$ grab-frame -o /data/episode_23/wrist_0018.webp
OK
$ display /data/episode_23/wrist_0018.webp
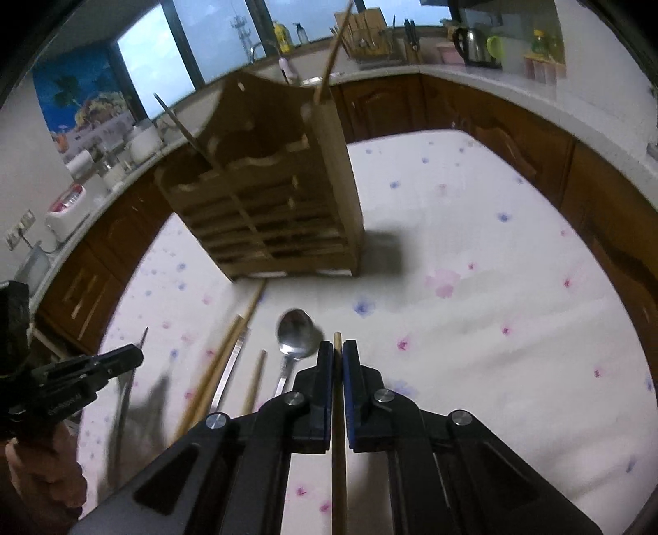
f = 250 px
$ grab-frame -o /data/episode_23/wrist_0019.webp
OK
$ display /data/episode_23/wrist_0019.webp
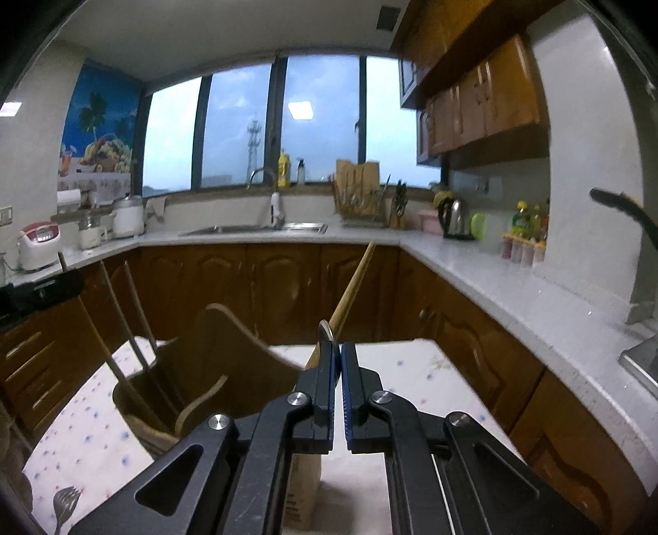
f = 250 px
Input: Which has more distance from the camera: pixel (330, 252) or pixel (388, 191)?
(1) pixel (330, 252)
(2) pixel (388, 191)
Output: (2)
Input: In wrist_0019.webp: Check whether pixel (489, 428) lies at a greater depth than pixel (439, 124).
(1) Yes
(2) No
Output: (2)
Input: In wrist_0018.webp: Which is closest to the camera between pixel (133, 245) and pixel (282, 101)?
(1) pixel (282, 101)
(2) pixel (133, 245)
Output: (1)
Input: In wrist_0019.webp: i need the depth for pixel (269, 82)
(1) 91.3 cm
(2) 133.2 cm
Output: (2)
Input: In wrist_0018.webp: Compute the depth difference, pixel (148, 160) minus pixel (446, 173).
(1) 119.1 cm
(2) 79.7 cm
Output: (2)
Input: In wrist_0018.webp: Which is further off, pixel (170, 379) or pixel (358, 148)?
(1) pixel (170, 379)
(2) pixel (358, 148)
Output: (2)
